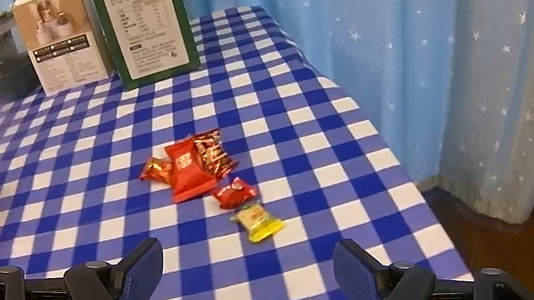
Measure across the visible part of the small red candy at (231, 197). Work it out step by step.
True size ≈ 3.6 cm
Edge pixels: (220, 206), (250, 185)
Apparent size = √((250 − 220)² + (206 − 185)²) = 37 px
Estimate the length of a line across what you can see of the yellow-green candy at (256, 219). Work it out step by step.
True size ≈ 3.6 cm
Edge pixels: (246, 206), (270, 237)
Apparent size = √((270 − 246)² + (237 − 206)²) = 39 px
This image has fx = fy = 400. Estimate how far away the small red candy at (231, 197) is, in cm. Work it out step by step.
Distance = focal length × true size ÷ apparent size = 400 × 3.6 ÷ 37 = 38.9 cm
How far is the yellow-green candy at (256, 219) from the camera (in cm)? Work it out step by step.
Distance = focal length × true size ÷ apparent size = 400 × 3.6 ÷ 39 = 36.9 cm
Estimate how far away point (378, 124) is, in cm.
105.5
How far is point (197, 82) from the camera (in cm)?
58.4
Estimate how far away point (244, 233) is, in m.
0.353
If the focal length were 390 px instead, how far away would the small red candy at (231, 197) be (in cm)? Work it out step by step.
Distance = focal length × true size ÷ apparent size = 390 × 3.6 ÷ 37 = 37.9 cm
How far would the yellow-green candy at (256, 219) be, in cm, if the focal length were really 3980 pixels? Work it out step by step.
Distance = focal length × true size ÷ apparent size = 3980 × 3.6 ÷ 39 = 367.4 cm
